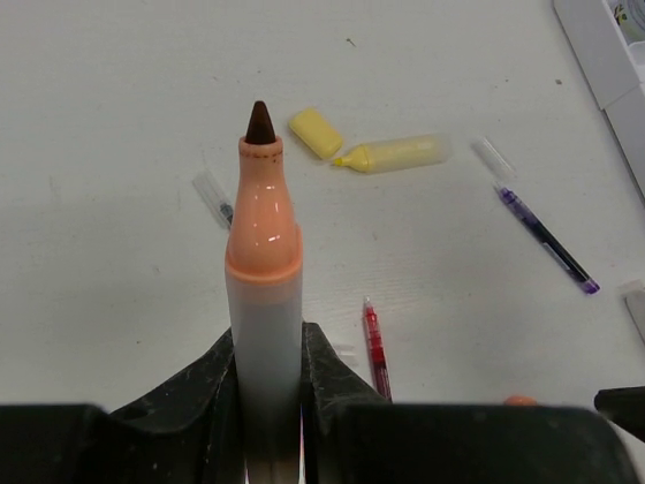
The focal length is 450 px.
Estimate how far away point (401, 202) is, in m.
0.367
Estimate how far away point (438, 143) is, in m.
0.376
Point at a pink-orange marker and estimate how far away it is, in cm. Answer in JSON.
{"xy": [265, 244], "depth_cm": 7.9}
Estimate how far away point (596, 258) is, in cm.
38.9
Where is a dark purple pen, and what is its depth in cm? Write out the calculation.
Pixel: (587, 285)
Endpoints: (499, 187), (594, 291)
Size in the image = √((594 − 499)² + (291 − 187)²) = 141 px
Real size ≈ 11.7 cm
Distance from the camera = focal length × real size / size in the image = 450 × 11.7 / 141 = 37.3 cm
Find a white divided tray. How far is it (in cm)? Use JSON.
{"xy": [629, 75], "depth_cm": 39.3}
